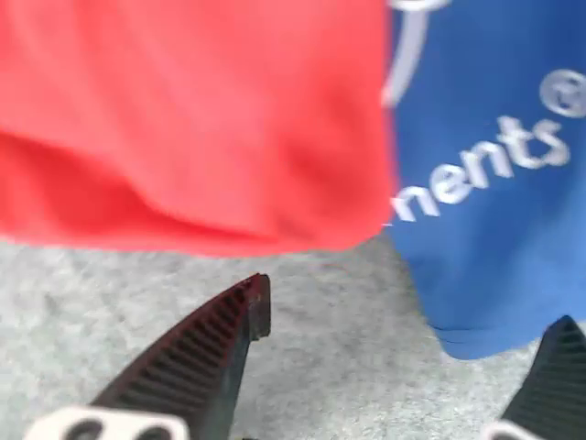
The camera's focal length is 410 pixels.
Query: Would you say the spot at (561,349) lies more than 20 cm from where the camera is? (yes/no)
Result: No
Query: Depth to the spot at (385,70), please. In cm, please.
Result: 12.4
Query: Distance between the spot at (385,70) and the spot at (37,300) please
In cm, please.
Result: 18.1
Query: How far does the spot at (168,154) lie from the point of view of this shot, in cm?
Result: 15.2
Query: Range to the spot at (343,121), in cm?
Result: 13.3
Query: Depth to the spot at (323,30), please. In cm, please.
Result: 12.2
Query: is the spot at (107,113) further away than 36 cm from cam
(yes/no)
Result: No
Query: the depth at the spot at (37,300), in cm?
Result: 19.0
